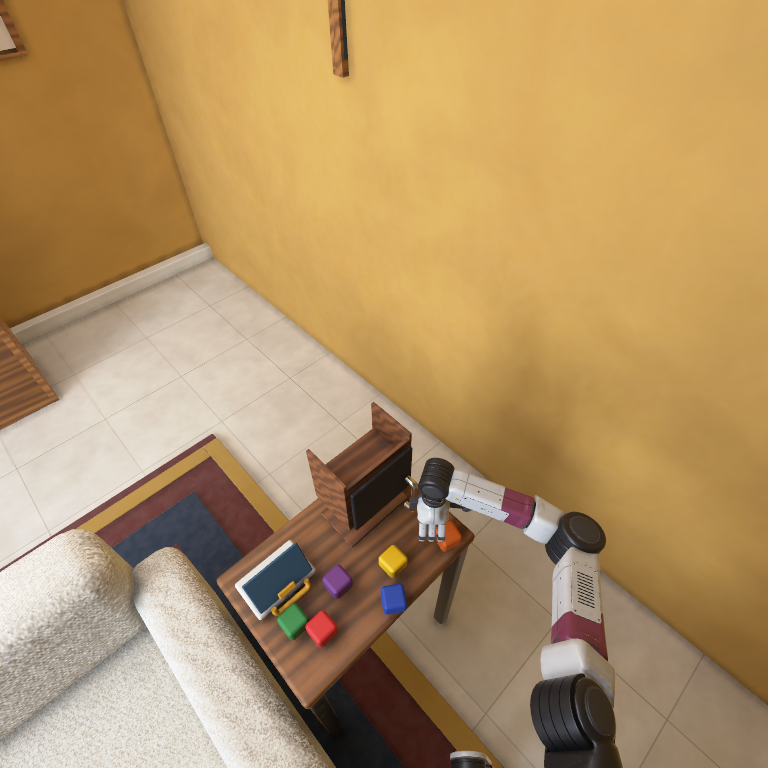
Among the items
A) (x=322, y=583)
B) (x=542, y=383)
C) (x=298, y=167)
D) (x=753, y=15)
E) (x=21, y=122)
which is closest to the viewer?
(x=753, y=15)

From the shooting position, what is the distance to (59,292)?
3097mm

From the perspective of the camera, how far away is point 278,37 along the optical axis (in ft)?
5.864

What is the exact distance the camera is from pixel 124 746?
4.253 feet

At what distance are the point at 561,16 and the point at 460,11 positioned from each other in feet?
0.944

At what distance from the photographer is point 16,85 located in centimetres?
242.2

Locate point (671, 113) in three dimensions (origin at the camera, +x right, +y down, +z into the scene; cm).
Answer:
(59.7, -56.2, 101.1)

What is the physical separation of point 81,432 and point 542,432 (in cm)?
231.5

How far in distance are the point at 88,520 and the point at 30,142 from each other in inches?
79.09

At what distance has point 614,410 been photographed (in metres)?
1.545

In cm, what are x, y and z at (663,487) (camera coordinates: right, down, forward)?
(89.8, 33.3, 156.4)

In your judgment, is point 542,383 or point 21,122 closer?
point 542,383

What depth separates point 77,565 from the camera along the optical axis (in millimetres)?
1241

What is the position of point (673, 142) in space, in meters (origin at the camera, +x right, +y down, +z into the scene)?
(0.616, -0.514, 1.036)

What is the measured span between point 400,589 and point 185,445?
5.525 feet

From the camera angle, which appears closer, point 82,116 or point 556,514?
point 556,514

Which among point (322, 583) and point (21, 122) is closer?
point (322, 583)

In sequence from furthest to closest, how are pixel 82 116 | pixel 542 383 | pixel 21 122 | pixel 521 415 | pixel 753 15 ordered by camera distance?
pixel 82 116 → pixel 21 122 → pixel 521 415 → pixel 542 383 → pixel 753 15

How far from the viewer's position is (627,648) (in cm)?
186.8

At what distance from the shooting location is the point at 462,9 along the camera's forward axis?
1.222 m

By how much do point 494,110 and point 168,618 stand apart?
1.638 meters

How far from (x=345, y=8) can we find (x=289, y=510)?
6.327 ft

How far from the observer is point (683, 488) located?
1.506m
